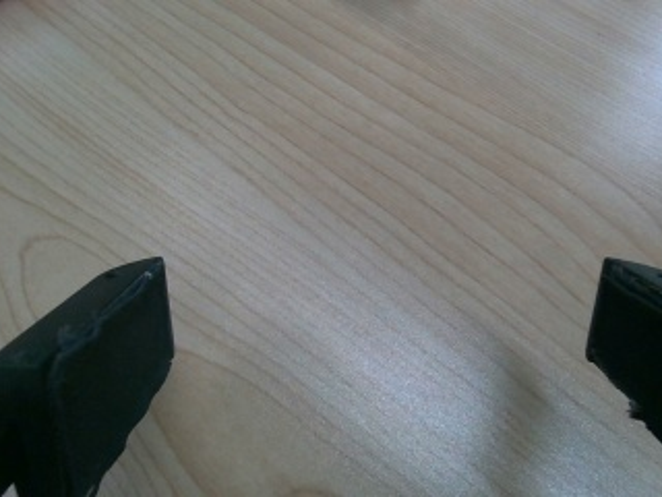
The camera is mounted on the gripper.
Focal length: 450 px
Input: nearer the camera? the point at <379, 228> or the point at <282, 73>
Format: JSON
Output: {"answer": "point at <379, 228>"}
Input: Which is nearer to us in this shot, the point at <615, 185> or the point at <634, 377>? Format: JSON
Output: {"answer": "point at <634, 377>"}
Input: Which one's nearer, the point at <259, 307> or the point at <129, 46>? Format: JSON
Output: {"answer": "point at <259, 307>"}
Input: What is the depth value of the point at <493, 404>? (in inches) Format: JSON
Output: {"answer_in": 4.3}
